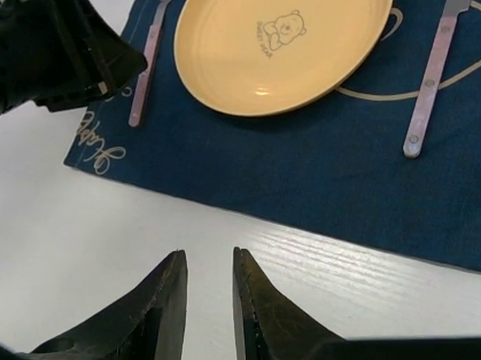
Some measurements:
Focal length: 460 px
Lateral offset direction of the yellow plate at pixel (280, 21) relative to the TCP: left or right? Use a full sentence.
The yellow plate lies to the gripper's right.

By how much should the gripper move forward to bring its tips level with the yellow plate, in cm? Use a full sentence.
The approach depth from the fingertips to the yellow plate is about 30.8 cm.

